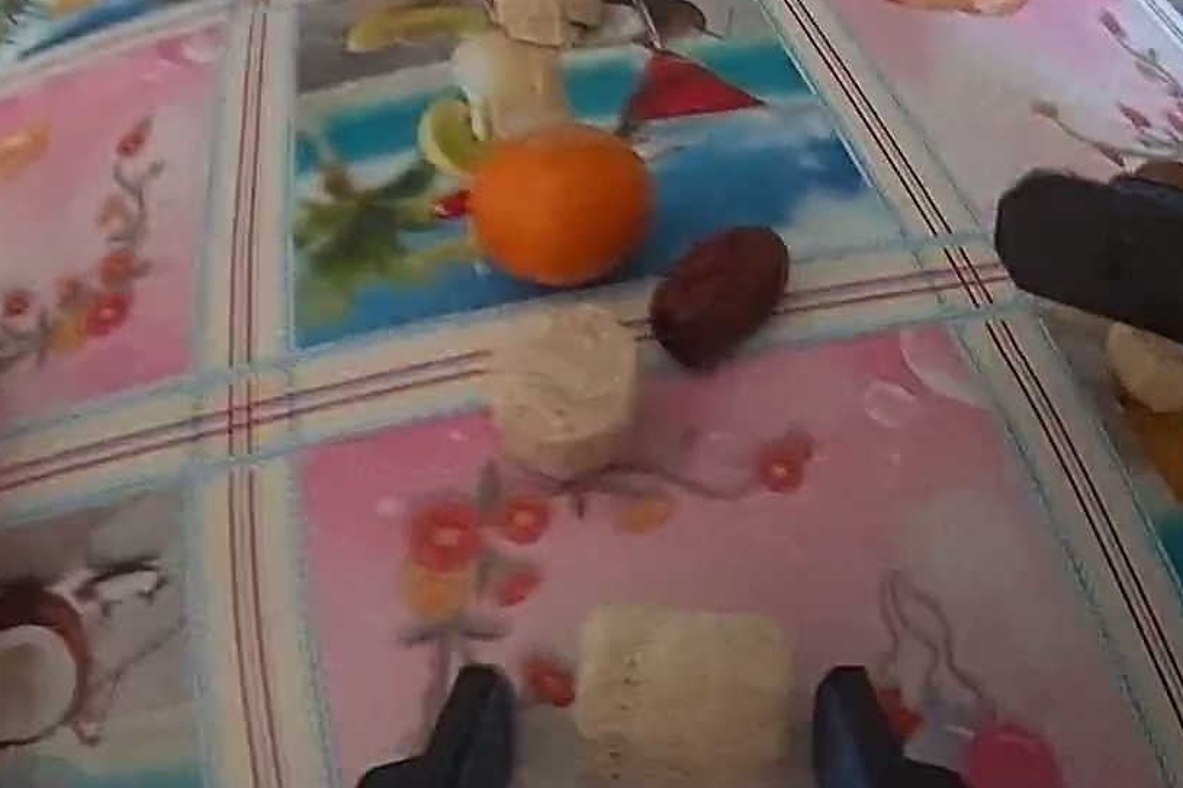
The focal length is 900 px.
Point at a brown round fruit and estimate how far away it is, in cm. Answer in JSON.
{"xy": [727, 283], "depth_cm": 14.7}
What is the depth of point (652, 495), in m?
0.140
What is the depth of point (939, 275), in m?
0.168
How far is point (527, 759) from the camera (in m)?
0.119
